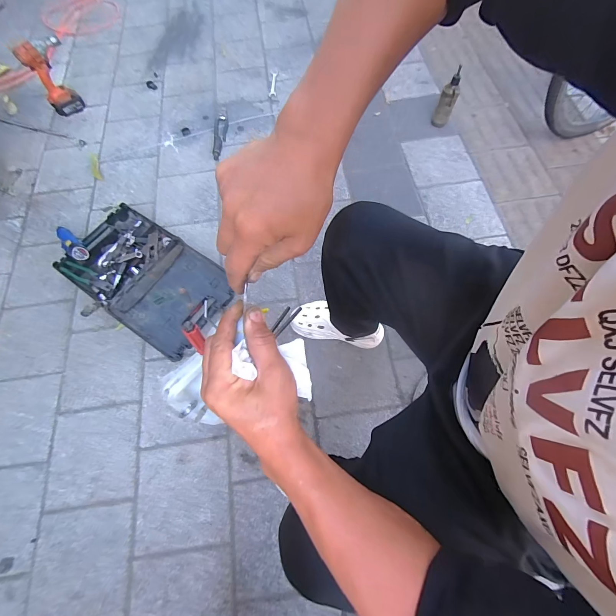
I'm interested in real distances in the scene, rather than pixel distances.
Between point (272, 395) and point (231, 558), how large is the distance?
73.5cm

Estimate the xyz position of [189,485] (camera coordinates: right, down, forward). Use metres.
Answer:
(-0.313, 0.470, 0.796)

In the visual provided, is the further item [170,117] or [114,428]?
[170,117]

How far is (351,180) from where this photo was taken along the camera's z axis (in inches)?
44.62

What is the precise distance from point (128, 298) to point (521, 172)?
1.471 m

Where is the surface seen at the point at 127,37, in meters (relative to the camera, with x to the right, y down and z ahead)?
(-0.903, -1.358, 1.508)

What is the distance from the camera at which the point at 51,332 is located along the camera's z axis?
97.4cm

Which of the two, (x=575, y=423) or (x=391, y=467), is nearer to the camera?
(x=575, y=423)

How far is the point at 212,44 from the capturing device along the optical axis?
147.9cm

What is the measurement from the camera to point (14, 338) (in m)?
0.963

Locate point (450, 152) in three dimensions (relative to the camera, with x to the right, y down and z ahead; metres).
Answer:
(0.559, -0.607, 1.175)

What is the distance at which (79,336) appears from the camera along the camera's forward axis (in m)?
0.964

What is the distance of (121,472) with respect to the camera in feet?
2.692

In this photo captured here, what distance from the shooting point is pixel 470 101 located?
1234mm

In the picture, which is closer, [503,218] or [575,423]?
[575,423]

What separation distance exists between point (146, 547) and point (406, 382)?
2.657ft

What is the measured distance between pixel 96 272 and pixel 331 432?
3.030 feet

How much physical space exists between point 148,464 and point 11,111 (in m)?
1.667

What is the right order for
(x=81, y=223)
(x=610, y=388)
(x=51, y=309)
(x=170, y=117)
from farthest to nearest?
(x=170, y=117)
(x=81, y=223)
(x=51, y=309)
(x=610, y=388)

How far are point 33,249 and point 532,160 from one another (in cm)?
188.8

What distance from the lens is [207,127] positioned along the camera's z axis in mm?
1288

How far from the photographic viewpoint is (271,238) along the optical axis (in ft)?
0.833

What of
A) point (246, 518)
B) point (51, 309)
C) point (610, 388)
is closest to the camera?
point (610, 388)
